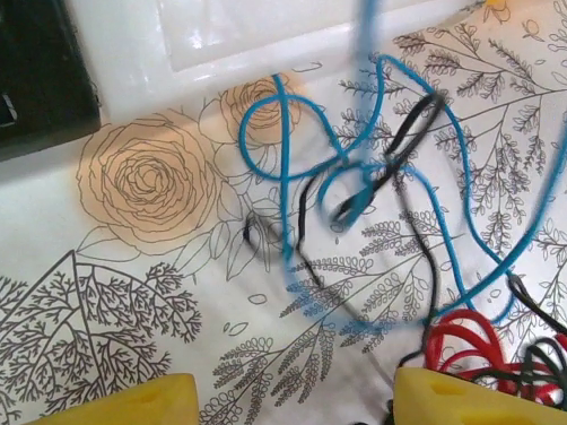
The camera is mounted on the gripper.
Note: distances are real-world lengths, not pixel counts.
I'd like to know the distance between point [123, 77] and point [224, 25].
About 2.5 centimetres.
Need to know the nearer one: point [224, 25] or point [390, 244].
Point [224, 25].
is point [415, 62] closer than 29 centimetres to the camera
Yep.
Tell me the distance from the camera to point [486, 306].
About 15.7 centimetres.
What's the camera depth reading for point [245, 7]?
About 9.9 centimetres.
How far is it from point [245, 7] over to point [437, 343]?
About 11.7 centimetres.
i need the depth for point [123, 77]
About 9.0 centimetres.
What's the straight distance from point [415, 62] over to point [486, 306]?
About 9.4 centimetres.
